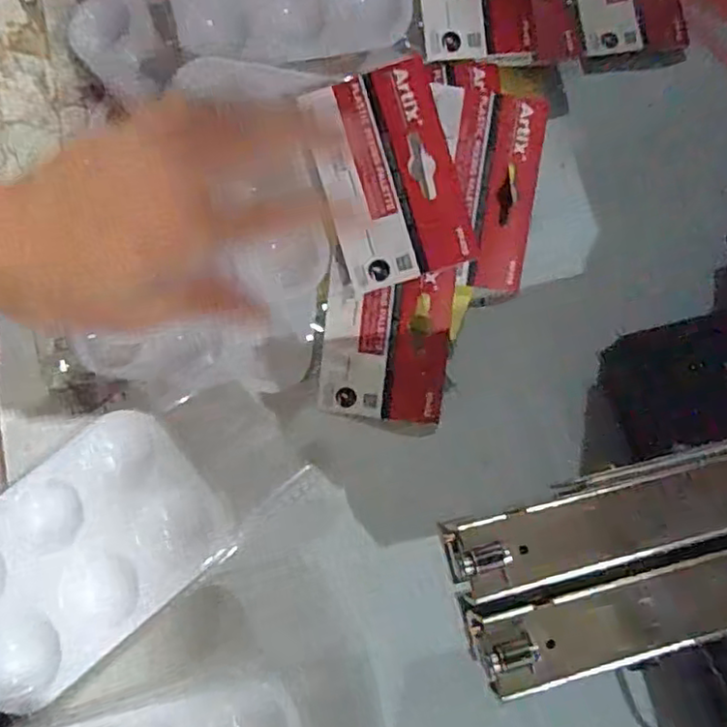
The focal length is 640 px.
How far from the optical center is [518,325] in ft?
1.139

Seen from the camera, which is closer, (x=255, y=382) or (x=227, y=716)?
(x=227, y=716)

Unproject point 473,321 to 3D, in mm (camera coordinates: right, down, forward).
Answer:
(61, -23, 348)

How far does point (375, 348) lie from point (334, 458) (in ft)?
0.200

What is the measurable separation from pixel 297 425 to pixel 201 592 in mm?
93

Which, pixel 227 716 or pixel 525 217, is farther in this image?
pixel 525 217

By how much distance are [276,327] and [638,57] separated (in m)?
0.268

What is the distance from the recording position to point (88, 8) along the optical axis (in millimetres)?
387

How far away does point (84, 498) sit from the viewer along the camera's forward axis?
0.303 metres

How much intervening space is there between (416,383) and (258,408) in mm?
83

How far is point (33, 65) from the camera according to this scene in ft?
1.269

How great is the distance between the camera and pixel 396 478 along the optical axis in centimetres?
33.3

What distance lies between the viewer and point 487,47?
1.134 ft

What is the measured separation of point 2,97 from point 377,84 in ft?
0.762

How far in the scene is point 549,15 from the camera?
1.175ft

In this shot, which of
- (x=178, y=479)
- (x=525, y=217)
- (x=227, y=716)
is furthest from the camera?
(x=525, y=217)

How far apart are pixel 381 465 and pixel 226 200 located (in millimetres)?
152

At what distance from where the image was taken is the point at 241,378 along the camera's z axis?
1.099 feet

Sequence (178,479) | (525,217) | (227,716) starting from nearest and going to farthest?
(227,716), (178,479), (525,217)

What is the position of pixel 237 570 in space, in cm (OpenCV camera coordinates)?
(-6.1, 10.2, 32.3)

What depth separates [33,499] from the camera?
30.3 centimetres

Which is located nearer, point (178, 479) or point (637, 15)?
point (178, 479)

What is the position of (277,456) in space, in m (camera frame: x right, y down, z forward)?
(-0.044, 0.048, 0.338)
